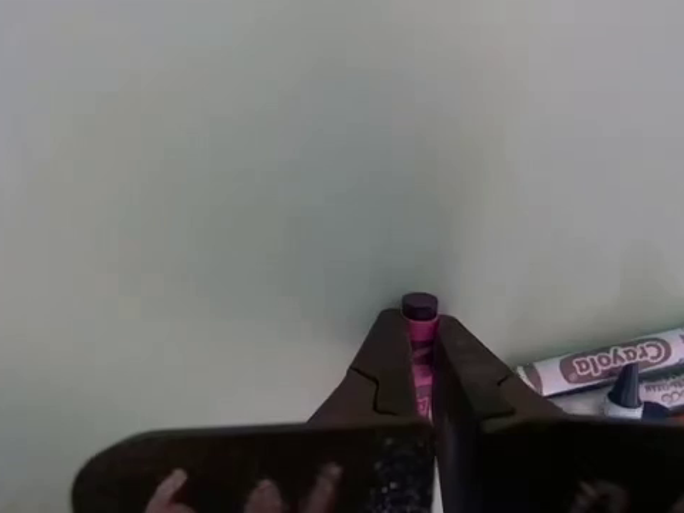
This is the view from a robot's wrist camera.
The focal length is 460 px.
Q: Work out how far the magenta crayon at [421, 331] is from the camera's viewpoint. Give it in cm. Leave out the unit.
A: 9.4
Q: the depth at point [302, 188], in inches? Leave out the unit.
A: 4.2
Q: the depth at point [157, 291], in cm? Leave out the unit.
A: 11.2
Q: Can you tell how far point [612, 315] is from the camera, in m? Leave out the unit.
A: 0.124
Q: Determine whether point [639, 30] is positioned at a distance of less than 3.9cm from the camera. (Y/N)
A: N.
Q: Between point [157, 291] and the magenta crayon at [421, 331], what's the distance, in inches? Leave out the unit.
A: 2.5
